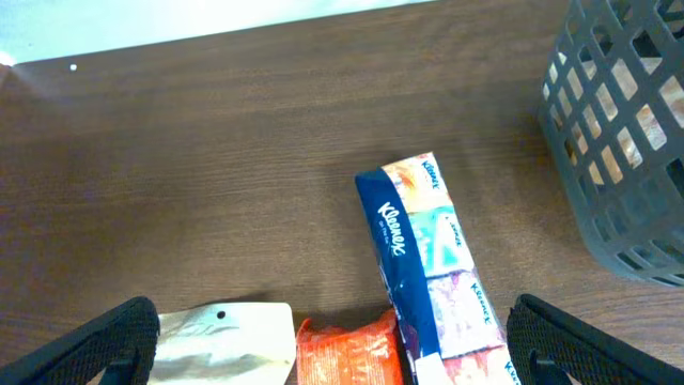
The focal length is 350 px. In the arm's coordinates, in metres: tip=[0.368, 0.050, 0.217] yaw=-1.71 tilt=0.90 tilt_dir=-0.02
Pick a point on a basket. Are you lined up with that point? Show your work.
Basket: at (611, 111)
Going straight down, the gripper lands at: (378, 342)
Gap right in the image ≈ 0.168 m
Gap up in the image ≈ 0.142 m
Image right, in the arm's axes = (cos(yaw), sin(yaw)) = (cos(-1.71), sin(-1.71)) = (-0.139, -0.990)
Image up, in the arm's axes = (-sin(yaw), cos(yaw)) = (0.990, -0.139)
Move = gap right · image right + gap up · image up = 0.168 · (-0.139, -0.990) + 0.142 · (0.990, -0.139) = (0.117, -0.186) m
Target = tip + move = (0.368, 0.050) + (0.117, -0.186) = (0.485, -0.136) m
Distance to move = √(0.117² + (-0.186)²) = 0.220 m
Lined up (within 0.02 m)? 0.220 ≥ 0.02, so no
